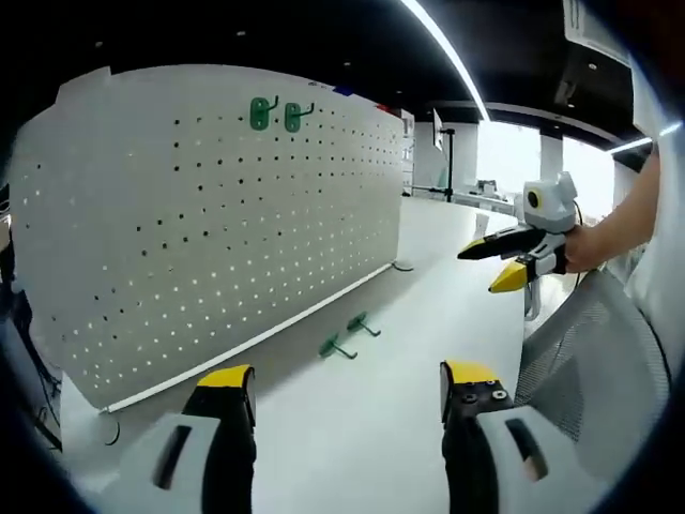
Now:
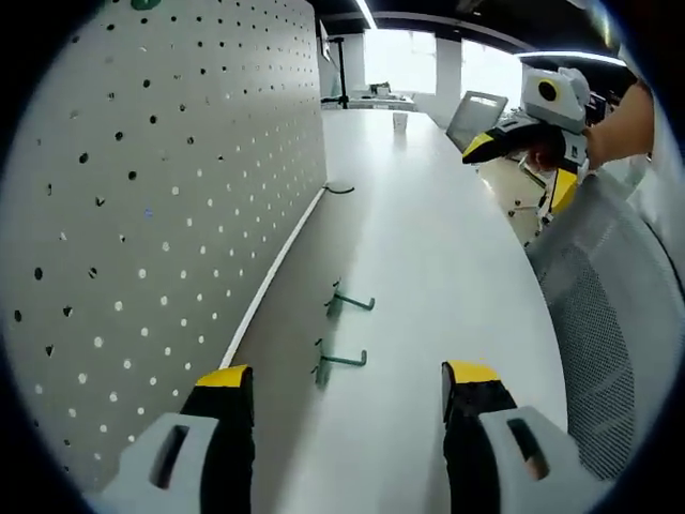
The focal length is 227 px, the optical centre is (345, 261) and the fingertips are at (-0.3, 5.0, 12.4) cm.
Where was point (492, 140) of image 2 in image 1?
[484, 243]
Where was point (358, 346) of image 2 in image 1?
[355, 349]
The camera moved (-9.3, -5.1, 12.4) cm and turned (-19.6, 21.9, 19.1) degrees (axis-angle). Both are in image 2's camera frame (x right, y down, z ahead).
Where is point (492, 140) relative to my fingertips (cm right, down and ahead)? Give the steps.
In image 1: (484, 243)
Lens distortion: too large to triangulate
Depth ≈ 17.3 cm
Right of the camera ≈ 15.3 cm
Down from the camera ≈ -12.5 cm
Offset = (right, down, depth) − fingertips = (15.3, -12.5, 17.3) − (-0.3, 5.0, 12.4) = (15.6, -17.5, 4.9) cm
Between the fingers? no
